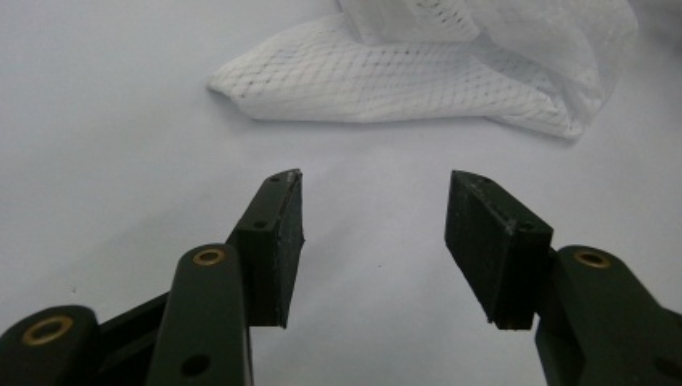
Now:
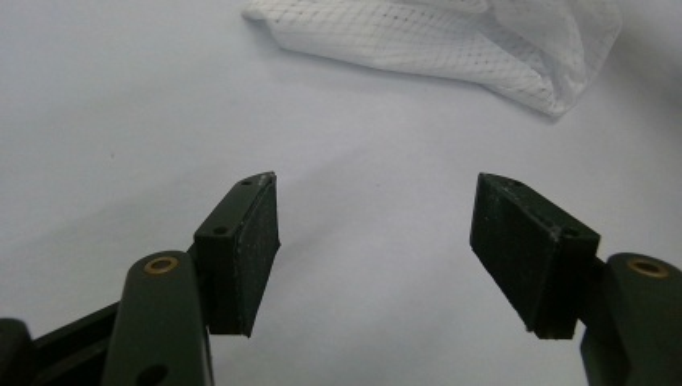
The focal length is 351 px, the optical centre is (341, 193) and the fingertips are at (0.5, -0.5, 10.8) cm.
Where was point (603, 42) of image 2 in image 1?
[619, 50]
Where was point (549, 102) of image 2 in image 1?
[564, 125]
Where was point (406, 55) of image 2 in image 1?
[394, 103]
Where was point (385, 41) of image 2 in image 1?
[368, 91]
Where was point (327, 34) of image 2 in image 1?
[301, 98]
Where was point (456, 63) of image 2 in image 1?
[452, 102]
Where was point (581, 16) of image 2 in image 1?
[589, 27]
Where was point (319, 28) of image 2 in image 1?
[291, 93]
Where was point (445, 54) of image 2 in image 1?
[438, 93]
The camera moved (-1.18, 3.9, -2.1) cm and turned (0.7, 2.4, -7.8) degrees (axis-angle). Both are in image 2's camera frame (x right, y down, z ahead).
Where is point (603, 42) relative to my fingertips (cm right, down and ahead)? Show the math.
In image 1: (619, 50)
Lens distortion: small
Corrected for the turn = (619, 50) rotated by (-0.7, -2.4, 7.8) degrees = (610, 96)
Parallax in y = 96 - 42 = 54 px
Pixels from centre = 96 - 193 = -97 px
Depth = (focal length * move down - pixels from centre * move ahead) / parallax = (351 * 3.9 - (-97) * (-2.1)) / 54 = (1368.9 - 203.7) / 54 = 1165.2 / 54 = 21.6 cm
Right of the camera: about 16.4 cm
Down from the camera: about -9.4 cm
From the fingertips = (right, down, depth) - fingertips = (16.4, -9.4, 21.6) - (0.5, -0.5, 10.8) = (15.9, -8.9, 10.8) cm
If I closed now, would that point be between the fingertips? no
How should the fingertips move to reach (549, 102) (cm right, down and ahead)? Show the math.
In image 1: (564, 125)
Lens distortion: small
Corrected for the turn = (564, 125) rotated by (-0.7, -2.4, 7.8) degrees = (550, 160)
Parallax in y = 160 - 102 = 58 px
Pixels from centre = 160 - 193 = -33 px
Depth = (focal length * move down - pixels from centre * move ahead) / parallax = (351 * 3.9 - (-33) * (-2.1)) / 58 = (1368.9 - 69.3) / 58 = 1299.6 / 58 = 22.4 cm
Right of the camera: about 13.4 cm
Down from the camera: about -5.9 cm
From the fingertips = (right, down, depth) - fingertips = (13.4, -5.9, 22.4) - (0.5, -0.5, 10.8) = (12.9, -5.4, 11.6) cm
If I closed now, would that point be between the fingertips? no
